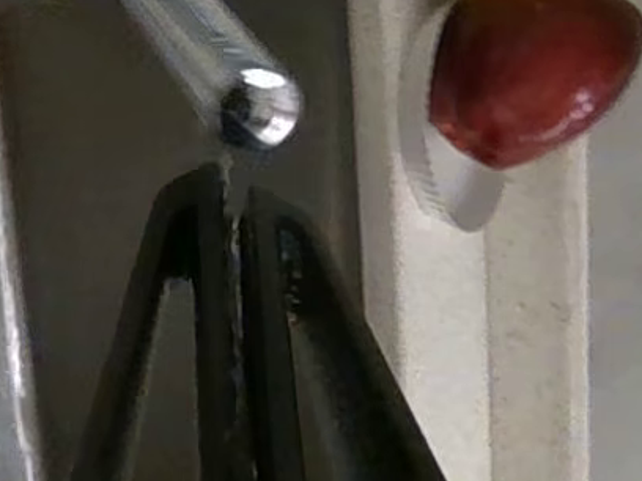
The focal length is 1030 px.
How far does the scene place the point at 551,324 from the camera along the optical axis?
20.24 inches

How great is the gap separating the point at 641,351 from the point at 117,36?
0.932 feet

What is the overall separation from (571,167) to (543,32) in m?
0.101

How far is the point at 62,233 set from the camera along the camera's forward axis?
0.491 m

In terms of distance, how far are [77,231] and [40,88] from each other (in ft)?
0.235

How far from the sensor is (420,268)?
1.482 feet

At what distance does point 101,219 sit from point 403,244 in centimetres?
14.3

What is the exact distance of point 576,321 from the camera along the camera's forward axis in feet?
1.684

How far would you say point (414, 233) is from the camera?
1.467 feet

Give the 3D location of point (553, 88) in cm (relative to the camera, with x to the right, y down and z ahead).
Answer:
(8.5, -5.8, 41.5)

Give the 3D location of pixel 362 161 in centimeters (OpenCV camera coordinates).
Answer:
(1.5, -3.2, 42.8)

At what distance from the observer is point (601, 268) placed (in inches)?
20.15

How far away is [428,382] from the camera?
18.46 inches

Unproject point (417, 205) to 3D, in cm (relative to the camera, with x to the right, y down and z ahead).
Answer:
(3.8, -1.5, 44.6)

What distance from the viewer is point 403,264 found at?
43.9cm

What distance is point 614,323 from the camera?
0.515 metres

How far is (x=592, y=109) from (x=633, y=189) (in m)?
0.085
